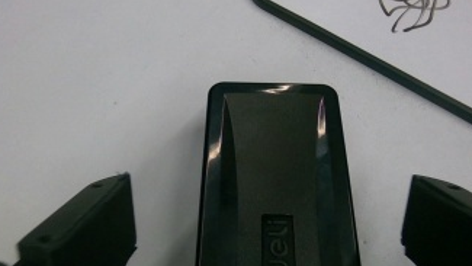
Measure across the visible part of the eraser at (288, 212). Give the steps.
Real span ≈ 4.9 cm
Edges: (199, 212), (353, 212)
Span in pixels = 353 − 199 = 154 px
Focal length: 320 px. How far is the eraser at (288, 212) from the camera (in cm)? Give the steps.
Distance from the camera = focal length × real span ÷ span in pixels = 320 × 4.9 ÷ 154 = 10.2 cm
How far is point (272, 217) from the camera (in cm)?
10.0
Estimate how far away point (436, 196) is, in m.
0.080
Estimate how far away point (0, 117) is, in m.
0.150
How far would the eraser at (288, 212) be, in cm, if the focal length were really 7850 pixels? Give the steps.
Distance from the camera = focal length × real span ÷ span in pixels = 7850 × 4.9 ÷ 154 = 249.8 cm
